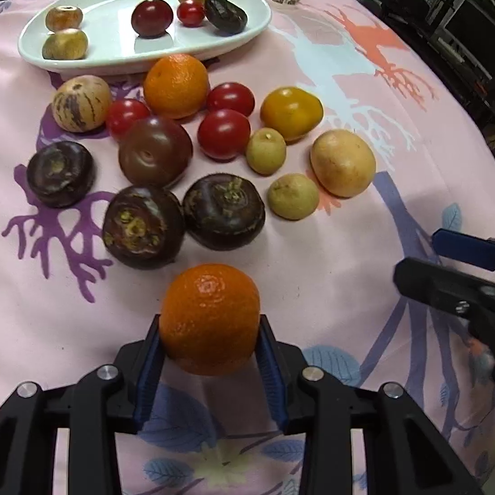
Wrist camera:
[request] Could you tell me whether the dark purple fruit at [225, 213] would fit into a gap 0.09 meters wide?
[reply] Yes.
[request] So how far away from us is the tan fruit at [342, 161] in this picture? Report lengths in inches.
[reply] 5.7 inches.
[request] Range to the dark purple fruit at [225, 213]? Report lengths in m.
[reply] 0.132 meters.
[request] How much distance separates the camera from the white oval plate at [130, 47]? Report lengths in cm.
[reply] 18.9 centimeters.
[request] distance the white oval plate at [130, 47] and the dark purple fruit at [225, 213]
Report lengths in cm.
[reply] 18.9 centimeters.
